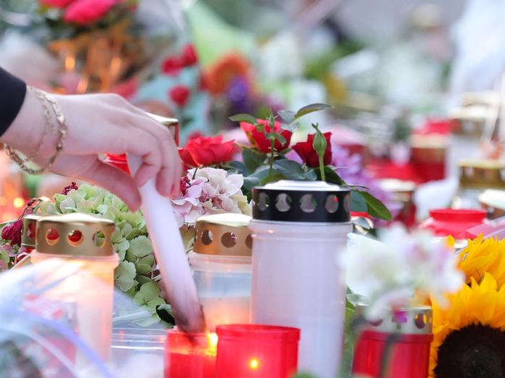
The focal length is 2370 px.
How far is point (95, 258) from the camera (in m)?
1.873
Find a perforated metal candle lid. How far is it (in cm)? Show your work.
Location: (302, 202)
Edge pixels: (253, 200), (351, 203)
Size in pixels = sqrt((351 - 253)**2 + (203 - 200)**2) = 98 px
Physical size ~ 7.6 cm
Distance = focal length * physical size / size in pixels = 2370 * 7.6 / 98 = 183.8 cm
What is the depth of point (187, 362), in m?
1.931
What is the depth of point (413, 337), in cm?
185.5
